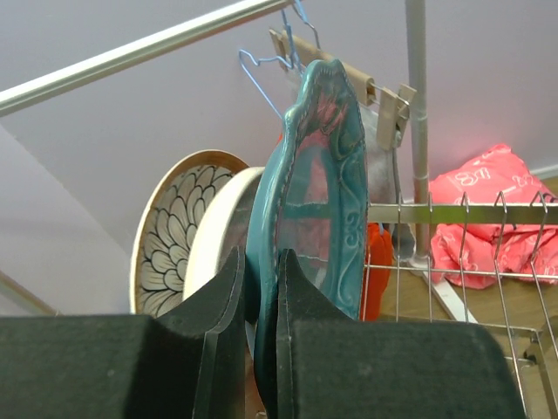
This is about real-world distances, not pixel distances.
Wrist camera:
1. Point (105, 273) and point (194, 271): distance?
705 millimetres
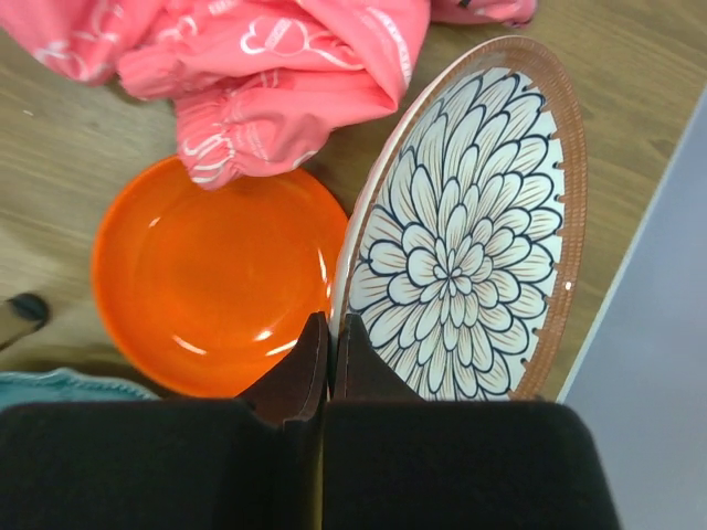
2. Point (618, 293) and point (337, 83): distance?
307 millimetres
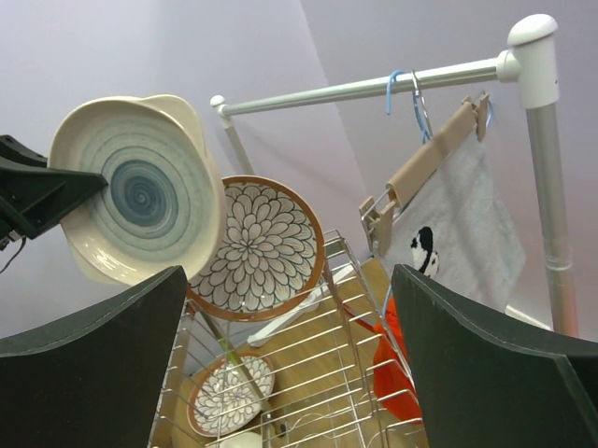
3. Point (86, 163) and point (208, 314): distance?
252 millimetres
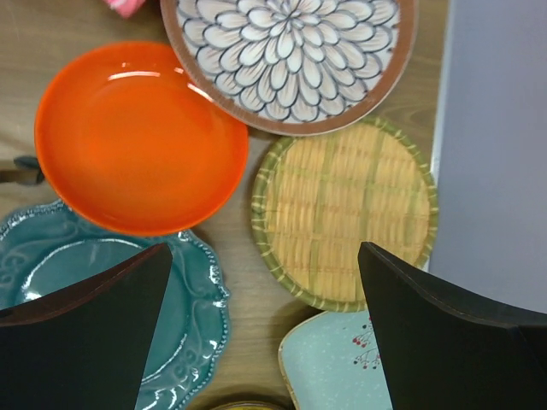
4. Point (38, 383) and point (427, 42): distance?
382 millimetres
